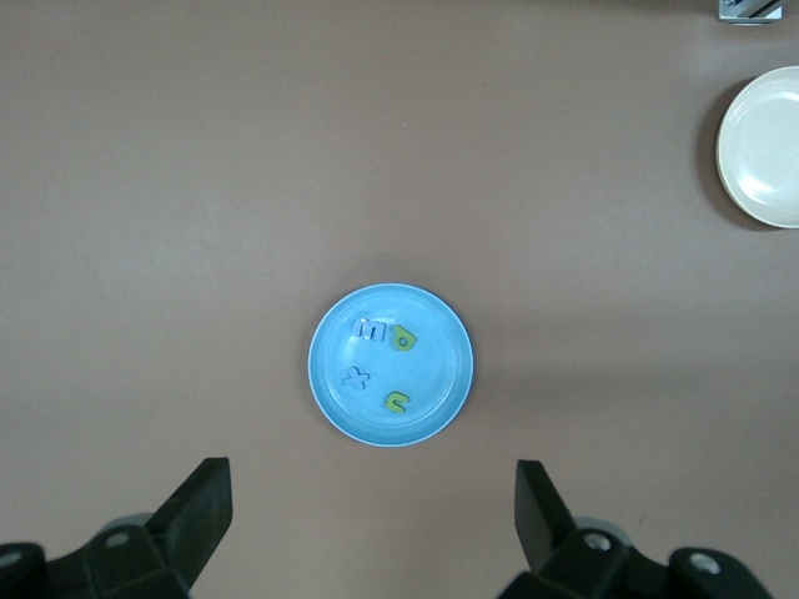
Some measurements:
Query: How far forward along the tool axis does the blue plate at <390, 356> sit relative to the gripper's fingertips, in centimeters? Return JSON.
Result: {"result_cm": 43.8}
